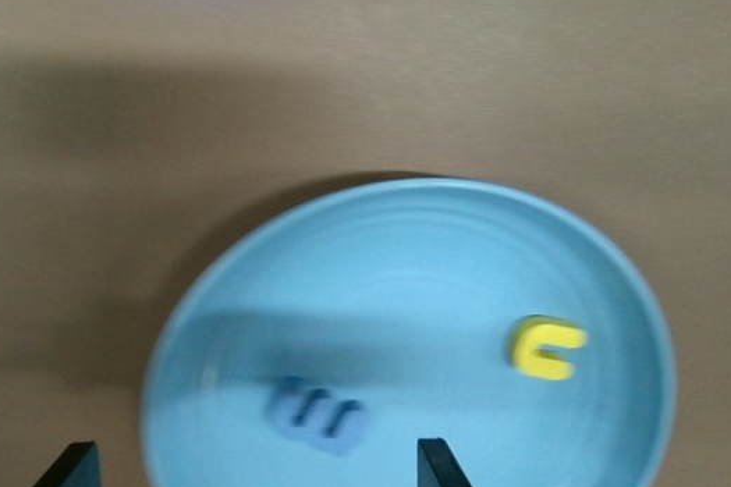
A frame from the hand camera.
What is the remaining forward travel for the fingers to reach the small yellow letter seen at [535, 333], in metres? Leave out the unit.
0.043
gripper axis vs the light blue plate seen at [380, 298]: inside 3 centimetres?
no
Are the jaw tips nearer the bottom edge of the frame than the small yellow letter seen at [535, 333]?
yes
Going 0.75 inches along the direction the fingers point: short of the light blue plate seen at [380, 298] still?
yes
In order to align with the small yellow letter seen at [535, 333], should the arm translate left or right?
right
